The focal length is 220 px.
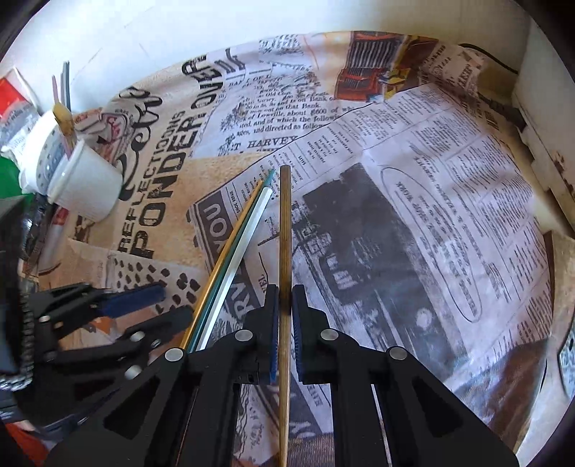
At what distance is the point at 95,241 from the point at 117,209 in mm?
60

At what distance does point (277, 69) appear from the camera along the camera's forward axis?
0.235 meters

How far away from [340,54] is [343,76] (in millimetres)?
36

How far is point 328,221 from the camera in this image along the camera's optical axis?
15.1 centimetres

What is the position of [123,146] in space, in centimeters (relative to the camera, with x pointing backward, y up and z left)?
(-28.8, 15.7, 27.2)

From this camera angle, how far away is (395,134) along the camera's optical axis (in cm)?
16.2

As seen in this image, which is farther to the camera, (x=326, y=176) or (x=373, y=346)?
(x=326, y=176)

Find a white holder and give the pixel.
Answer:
(43, 158)

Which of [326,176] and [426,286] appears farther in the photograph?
[326,176]

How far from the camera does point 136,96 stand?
25.6cm

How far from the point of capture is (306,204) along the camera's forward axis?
160 millimetres

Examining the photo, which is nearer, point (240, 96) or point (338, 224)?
point (338, 224)

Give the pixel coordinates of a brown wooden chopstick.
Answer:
[285,234]

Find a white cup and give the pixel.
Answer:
(86, 194)

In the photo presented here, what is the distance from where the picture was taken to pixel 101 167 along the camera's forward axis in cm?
20.4

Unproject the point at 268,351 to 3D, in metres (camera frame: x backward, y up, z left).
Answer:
(-0.072, -0.041, 0.005)

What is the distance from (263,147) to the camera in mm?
190

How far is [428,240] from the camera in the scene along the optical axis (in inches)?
5.04

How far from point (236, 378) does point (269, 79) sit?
0.997 ft

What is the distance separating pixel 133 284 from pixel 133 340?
10.8 cm
